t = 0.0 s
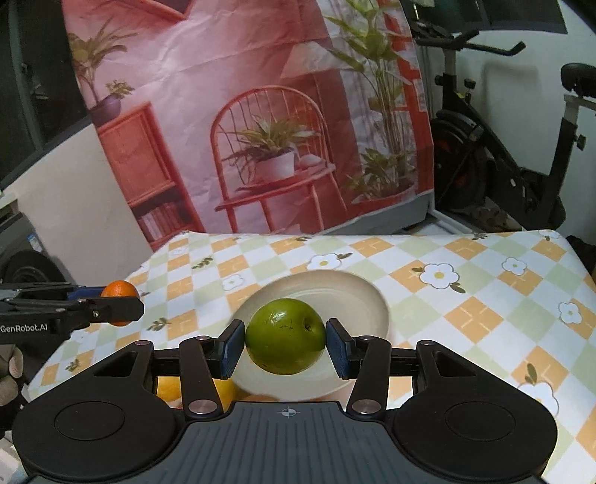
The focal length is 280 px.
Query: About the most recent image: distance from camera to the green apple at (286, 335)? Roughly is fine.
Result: 0.13m
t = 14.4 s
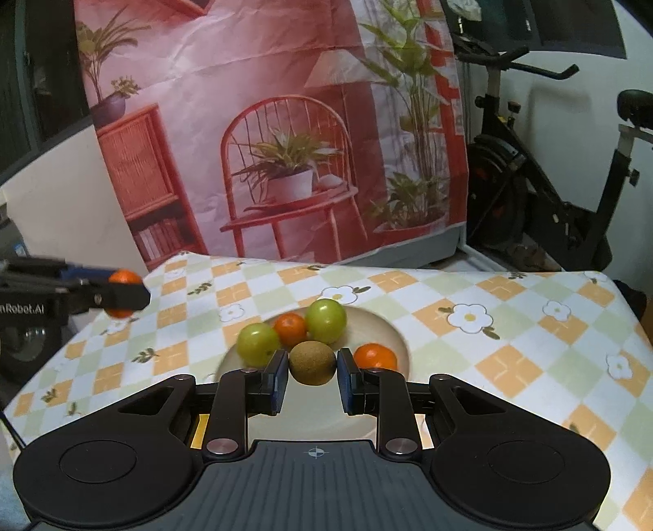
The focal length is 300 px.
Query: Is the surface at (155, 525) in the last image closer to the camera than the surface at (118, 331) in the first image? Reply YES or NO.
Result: YES
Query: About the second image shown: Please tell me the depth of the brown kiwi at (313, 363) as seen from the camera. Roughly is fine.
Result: 0.14m
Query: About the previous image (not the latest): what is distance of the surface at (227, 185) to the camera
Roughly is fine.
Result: 0.92m
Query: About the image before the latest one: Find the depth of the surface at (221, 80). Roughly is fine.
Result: 0.74m
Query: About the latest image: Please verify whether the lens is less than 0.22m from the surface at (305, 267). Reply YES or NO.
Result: NO
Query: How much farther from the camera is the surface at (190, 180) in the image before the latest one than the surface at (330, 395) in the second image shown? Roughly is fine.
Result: 0.59m
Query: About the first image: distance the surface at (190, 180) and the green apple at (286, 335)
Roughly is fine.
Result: 0.86m
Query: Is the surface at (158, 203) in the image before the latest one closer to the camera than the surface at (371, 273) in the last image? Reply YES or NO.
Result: NO
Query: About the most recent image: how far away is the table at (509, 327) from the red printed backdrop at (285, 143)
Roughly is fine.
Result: 0.79m
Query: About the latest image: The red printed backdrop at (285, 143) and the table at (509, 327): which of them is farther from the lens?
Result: the red printed backdrop
